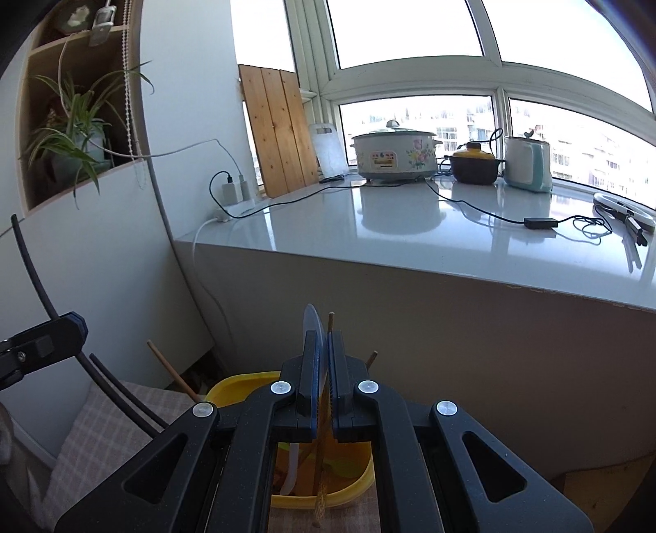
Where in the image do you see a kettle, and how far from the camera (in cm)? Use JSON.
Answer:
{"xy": [527, 168], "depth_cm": 46.5}

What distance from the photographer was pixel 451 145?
76.4cm

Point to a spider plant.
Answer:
[74, 127]

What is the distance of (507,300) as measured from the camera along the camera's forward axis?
190 mm

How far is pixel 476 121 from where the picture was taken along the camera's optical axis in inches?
26.13

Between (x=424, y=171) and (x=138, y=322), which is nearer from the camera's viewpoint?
(x=138, y=322)

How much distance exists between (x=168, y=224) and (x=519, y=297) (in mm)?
622

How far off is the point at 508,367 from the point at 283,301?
12.14 inches

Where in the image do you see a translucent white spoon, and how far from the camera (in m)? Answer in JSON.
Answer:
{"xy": [310, 324], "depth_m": 0.123}

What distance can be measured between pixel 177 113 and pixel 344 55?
73.2 cm

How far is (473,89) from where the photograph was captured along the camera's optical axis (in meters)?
0.580

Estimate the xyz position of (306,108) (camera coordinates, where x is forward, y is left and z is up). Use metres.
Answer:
(0.860, 0.070, 0.658)

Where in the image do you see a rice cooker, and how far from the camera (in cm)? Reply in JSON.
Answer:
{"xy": [394, 156], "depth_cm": 61.5}

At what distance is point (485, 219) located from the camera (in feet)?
1.099

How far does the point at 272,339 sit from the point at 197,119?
536 mm

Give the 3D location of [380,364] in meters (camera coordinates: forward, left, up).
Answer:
(0.311, -0.075, -0.120)

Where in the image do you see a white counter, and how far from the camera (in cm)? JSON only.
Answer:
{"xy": [410, 230], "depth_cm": 33.0}

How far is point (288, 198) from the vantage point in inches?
26.54

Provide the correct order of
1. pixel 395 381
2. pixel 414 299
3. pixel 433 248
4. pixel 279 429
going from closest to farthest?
pixel 279 429, pixel 414 299, pixel 433 248, pixel 395 381

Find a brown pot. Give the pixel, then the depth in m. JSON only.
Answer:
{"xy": [476, 166], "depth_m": 0.569}

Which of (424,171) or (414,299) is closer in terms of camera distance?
(414,299)

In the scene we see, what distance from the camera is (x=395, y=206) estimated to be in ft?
1.469

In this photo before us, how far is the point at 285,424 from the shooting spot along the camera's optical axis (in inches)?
2.52
